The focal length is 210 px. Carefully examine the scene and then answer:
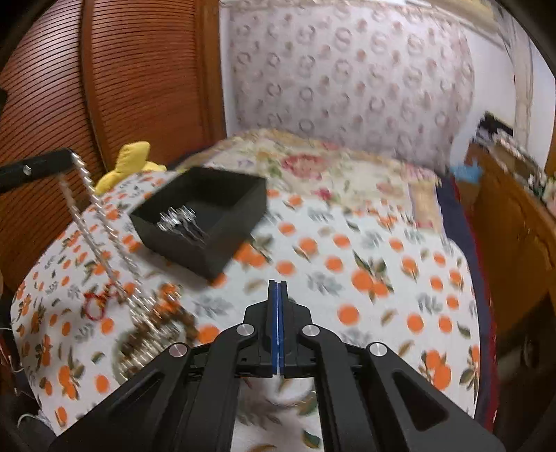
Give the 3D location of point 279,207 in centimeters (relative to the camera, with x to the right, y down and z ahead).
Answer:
(0.4, -3.8, 30.3)

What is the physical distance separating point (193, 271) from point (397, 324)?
218mm

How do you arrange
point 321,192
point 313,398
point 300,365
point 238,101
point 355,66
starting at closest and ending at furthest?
point 300,365
point 313,398
point 321,192
point 355,66
point 238,101

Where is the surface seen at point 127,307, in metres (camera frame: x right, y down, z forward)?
(-0.164, 0.080, 0.183)

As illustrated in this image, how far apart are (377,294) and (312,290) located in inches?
2.73

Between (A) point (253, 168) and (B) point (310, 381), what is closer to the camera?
(B) point (310, 381)

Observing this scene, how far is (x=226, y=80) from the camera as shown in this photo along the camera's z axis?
5.688ft

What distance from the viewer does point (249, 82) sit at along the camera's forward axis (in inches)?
68.45

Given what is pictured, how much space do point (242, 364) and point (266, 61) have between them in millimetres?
2236

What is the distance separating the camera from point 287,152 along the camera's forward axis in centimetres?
117.1

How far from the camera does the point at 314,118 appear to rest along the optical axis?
5.848 feet

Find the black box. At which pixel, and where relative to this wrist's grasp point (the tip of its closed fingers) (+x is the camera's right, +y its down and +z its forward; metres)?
(240, 223), offset (-0.039, -0.049, 0.094)

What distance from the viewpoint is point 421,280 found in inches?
8.06

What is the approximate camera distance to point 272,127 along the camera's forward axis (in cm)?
200.2

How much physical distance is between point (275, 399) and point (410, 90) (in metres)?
2.076

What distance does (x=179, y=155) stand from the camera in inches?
41.89

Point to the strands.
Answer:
(112, 233)

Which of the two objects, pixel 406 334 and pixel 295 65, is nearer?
pixel 406 334

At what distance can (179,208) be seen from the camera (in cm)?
29.1
